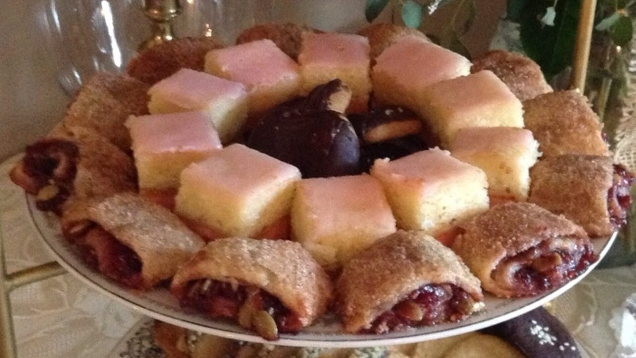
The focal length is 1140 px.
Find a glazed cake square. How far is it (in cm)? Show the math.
Position in the image: (237, 191)
Edge pixels: (175, 199), (299, 178)
Apparent size = √((299 − 175)² + (199 − 178)²) = 126 px
Actual size ≈ 5.7 cm
Depth = focal length × actual size ÷ apparent size = 1140 × 5.7 ÷ 126 = 51.6 cm
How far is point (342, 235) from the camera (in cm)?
50.6
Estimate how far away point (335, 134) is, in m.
0.54
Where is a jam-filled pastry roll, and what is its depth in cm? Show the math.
Position in the image: (255, 284)
Edge pixels: (175, 276), (331, 293)
Apparent size = √((331 − 175)² + (293 − 276)²) = 157 px
Actual size ≈ 6.6 cm
Depth = focal length × actual size ÷ apparent size = 1140 × 6.6 ÷ 157 = 47.9 cm
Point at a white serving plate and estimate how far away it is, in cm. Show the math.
Position in the image: (306, 337)
Edge pixels: (52, 252), (586, 274)
Apparent size = √((586 − 52)² + (274 − 252)²) = 534 px
Actual size ≈ 22.8 cm
Depth = focal length × actual size ÷ apparent size = 1140 × 22.8 ÷ 534 = 48.7 cm
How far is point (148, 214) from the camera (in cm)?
52.2
